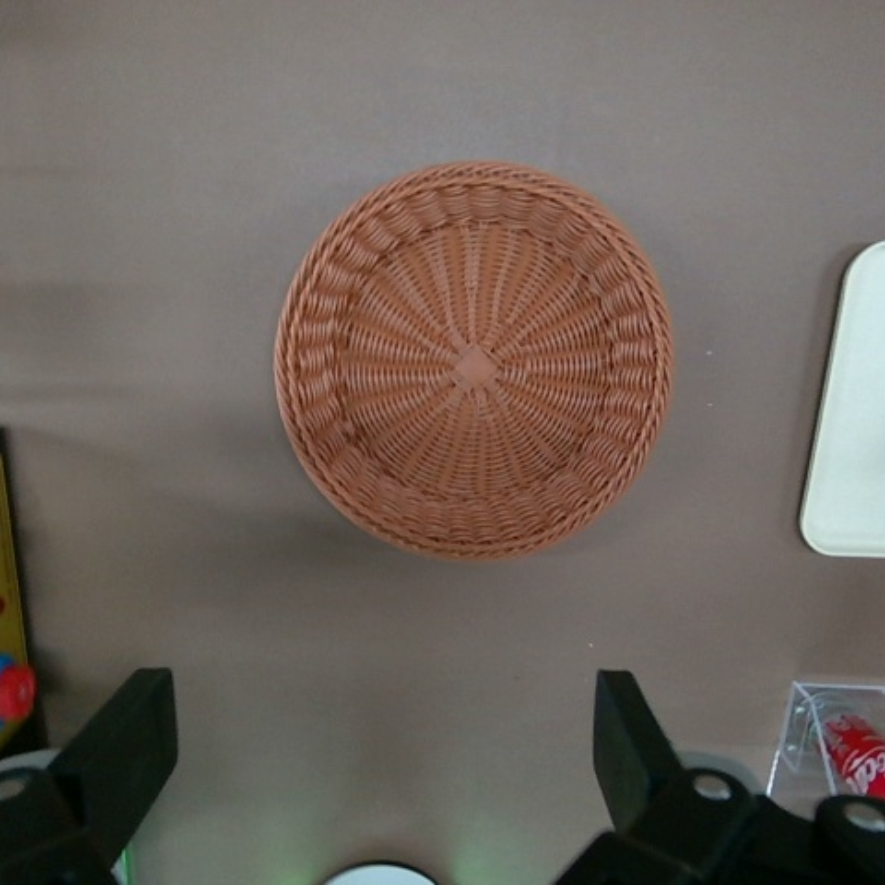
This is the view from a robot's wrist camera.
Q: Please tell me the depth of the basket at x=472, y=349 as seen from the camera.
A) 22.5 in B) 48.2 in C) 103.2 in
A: A
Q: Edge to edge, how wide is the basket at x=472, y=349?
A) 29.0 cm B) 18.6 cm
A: A
